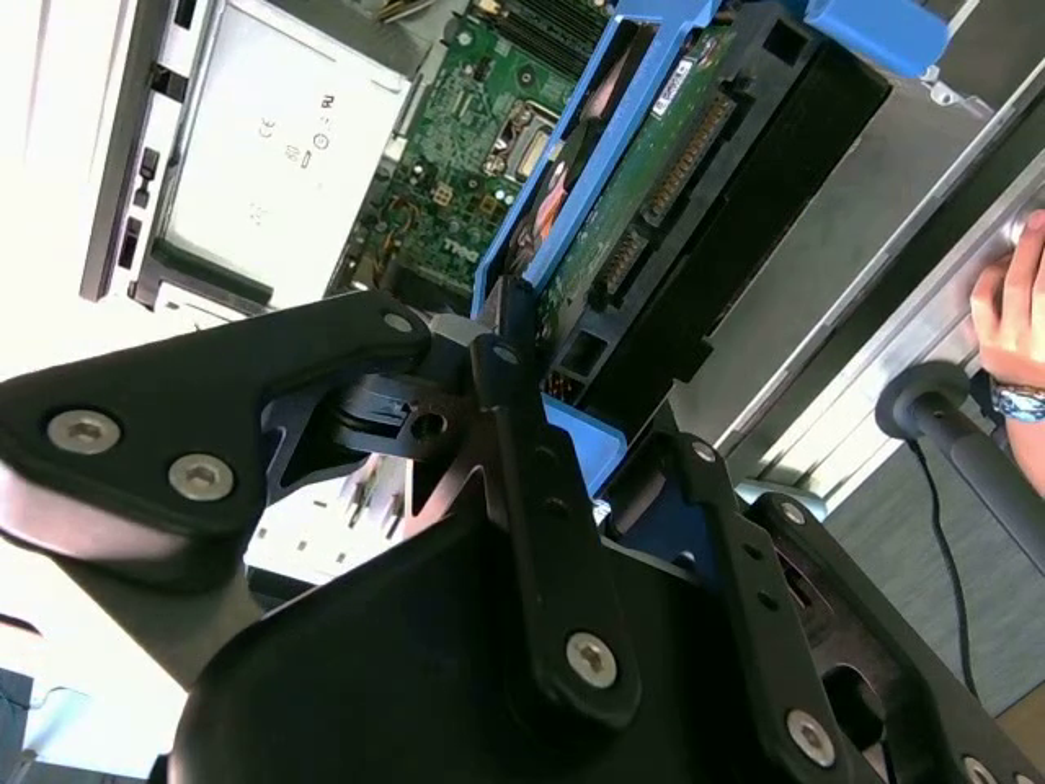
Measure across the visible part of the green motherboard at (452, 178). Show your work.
True size ≈ 16.0 cm
Edge pixels: (409, 267), (517, 47)
Size in the image = √((517 - 409)² + (267 - 47)²) = 245 px
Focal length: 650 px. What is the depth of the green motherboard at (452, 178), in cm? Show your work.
Depth = focal length × true size / size in the image = 650 × 16.0 / 245 = 42.4 cm
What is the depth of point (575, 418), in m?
0.124
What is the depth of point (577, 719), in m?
0.061
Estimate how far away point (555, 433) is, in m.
0.099
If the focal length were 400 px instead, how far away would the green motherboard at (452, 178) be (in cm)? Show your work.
Depth = focal length × true size / size in the image = 400 × 16.0 / 245 = 26.1 cm
